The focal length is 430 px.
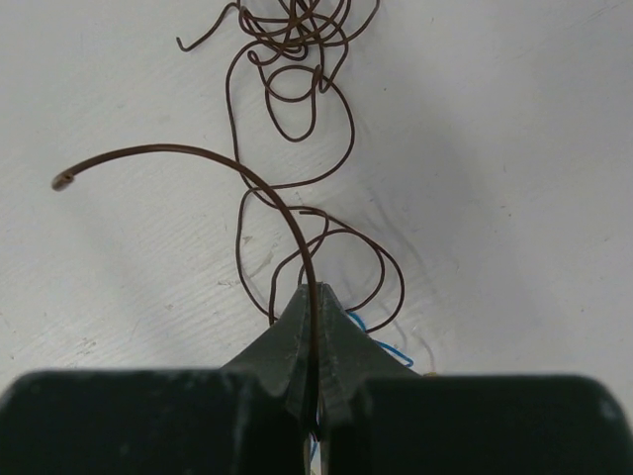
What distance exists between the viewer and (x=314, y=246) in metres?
0.230

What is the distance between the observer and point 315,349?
88mm

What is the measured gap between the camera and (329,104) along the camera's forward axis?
219mm

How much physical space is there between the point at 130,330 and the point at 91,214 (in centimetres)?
7.0

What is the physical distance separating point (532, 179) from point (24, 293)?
29.2cm

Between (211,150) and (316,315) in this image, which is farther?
(211,150)

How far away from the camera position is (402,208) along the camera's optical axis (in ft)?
0.737

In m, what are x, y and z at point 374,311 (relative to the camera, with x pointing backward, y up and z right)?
(-0.233, -0.040, 0.031)

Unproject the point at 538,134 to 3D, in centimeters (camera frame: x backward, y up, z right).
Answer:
(-21.6, 5.3, 11.3)

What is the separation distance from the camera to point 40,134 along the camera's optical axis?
23.1cm

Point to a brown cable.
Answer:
(165,147)

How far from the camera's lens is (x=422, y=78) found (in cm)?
21.5

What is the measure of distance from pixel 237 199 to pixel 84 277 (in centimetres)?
10.2

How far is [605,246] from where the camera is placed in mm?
222

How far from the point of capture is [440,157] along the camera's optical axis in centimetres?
22.0

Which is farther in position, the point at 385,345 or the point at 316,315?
the point at 385,345

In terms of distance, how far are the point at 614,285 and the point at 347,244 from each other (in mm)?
144
